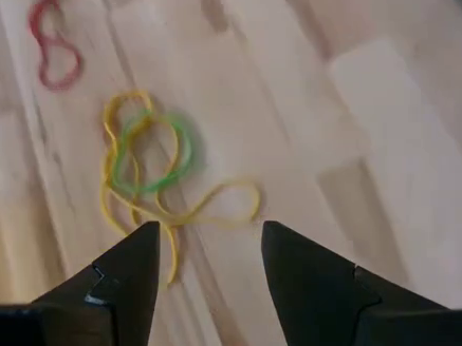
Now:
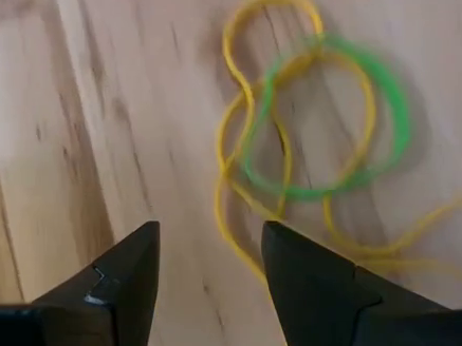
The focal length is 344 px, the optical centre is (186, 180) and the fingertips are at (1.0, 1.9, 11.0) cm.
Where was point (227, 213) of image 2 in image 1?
[109, 207]
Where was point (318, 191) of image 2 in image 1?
[153, 186]
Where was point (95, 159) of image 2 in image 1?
[44, 186]
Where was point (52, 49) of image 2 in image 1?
[21, 130]
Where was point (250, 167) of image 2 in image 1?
[118, 179]
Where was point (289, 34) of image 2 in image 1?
[137, 110]
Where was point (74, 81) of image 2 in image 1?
[32, 144]
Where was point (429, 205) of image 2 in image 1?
[207, 187]
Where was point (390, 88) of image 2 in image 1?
[186, 131]
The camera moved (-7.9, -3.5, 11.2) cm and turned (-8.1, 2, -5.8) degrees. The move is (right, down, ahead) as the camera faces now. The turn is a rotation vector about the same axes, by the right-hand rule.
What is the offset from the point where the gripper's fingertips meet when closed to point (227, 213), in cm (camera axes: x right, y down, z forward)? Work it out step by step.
In image 1: (109, 207)
Lens distortion: small
Corrected for the turn = (109, 207) rotated by (8.1, -2, 5.8) degrees = (96, 150)
Disparity in x = 96 - 227 = -131 px
Pixels from centre = 96 - 186 = -90 px
Depth = (focal length * move right - pixels from centre * move ahead) / disparity = (344 * (-7.9) - (-90) * 11.2) / (-131) = (-2717.6 - (-1008)) / (-131) = -1709.6 / (-131) = 13.1 cm
Right of the camera = (x - centre x) * depth / focal length = (227 - 186) * 13.1 / 344 = 1.6 cm
Down from the camera = (y - centre y) * depth / focal length = (213 - 180) * 13.1 / 344 = 1.3 cm
Offset = (right, down, depth) - fingertips = (1.6, 1.3, 13.1) - (1.0, 1.9, 11.0) = (0.6, -0.6, 2.1) cm
Between the fingers? no
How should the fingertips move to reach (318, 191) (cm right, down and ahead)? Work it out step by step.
In image 1: (153, 186)
Lens distortion: small
Corrected for the turn = (153, 186) rotated by (8.1, -2, 5.8) degrees = (143, 133)
Disparity in x = 143 - 318 = -175 px
Pixels from centre = 143 - 186 = -43 px
Depth = (focal length * move right - pixels from centre * move ahead) / disparity = (344 * (-7.9) - (-43) * 11.2) / (-175) = (-2717.6 - (-481.6)) / (-175) = -2236 / (-175) = 12.8 cm
Right of the camera = (x - centre x) * depth / focal length = (318 - 186) * 12.8 / 344 = 4.9 cm
Down from the camera = (y - centre y) * depth / focal length = (191 - 180) * 12.8 / 344 = 0.4 cm
Offset = (right, down, depth) - fingertips = (4.9, 0.4, 12.8) - (1.0, 1.9, 11.0) = (3.9, -1.5, 1.8) cm
Between the fingers? no
